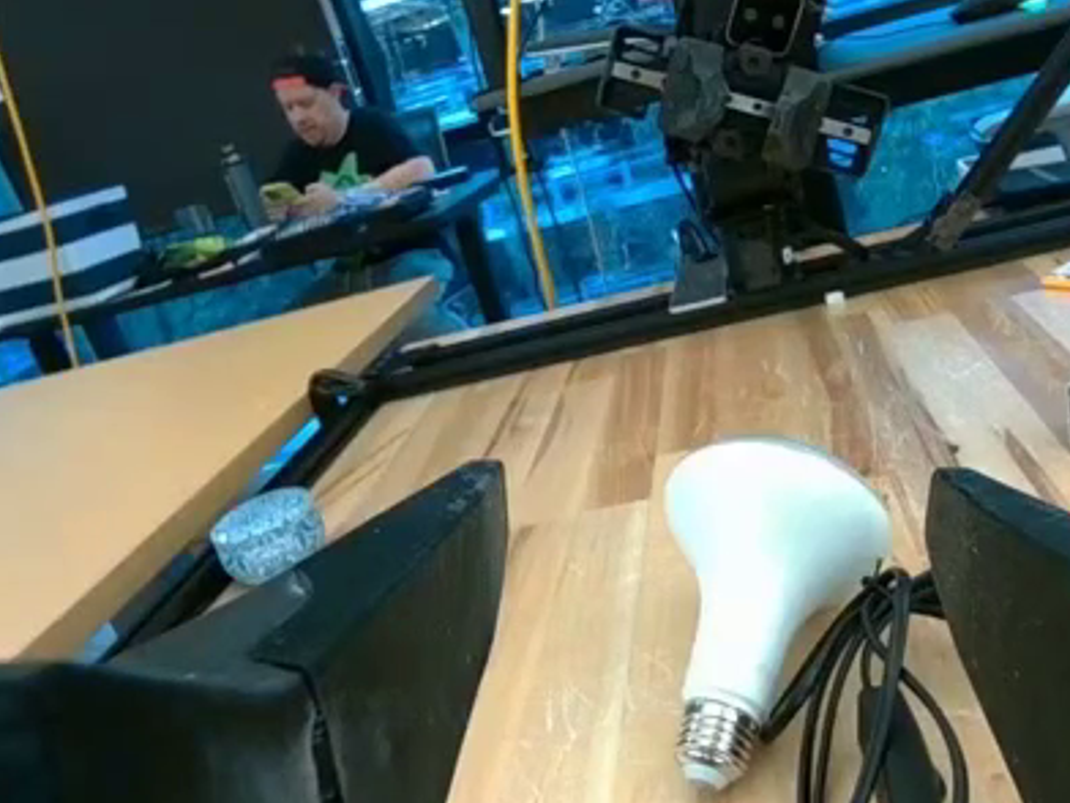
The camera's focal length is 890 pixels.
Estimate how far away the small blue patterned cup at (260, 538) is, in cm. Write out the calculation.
Real size ≈ 6.4 cm
Endpoints: (220, 559), (317, 510)
Size in pixels = √((317 - 220)² + (559 - 510)²) = 109 px
Distance = focal length · real size / size in pixels = 890 · 6.4 / 109 = 52.3 cm
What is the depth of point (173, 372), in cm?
117.5
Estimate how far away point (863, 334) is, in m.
0.67
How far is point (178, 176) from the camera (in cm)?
259.3
